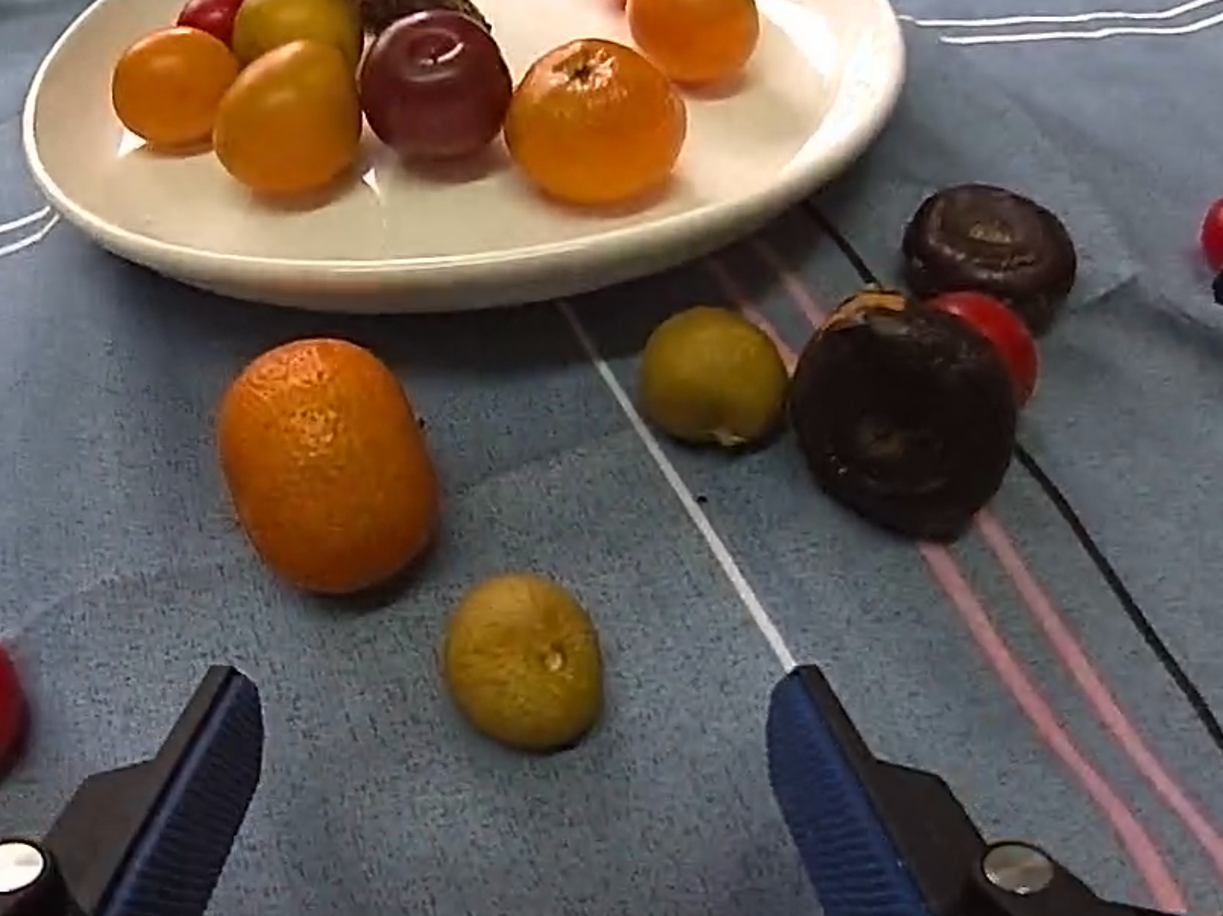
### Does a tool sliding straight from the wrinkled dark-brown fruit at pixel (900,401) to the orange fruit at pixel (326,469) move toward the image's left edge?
Yes.

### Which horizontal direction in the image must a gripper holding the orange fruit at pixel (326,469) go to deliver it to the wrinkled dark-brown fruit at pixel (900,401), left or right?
Right.

